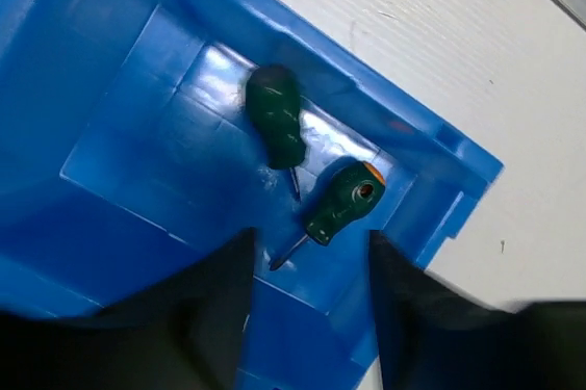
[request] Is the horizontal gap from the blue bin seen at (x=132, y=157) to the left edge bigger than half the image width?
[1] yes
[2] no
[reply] 2
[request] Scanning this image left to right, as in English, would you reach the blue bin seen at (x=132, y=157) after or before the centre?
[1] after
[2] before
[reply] 2
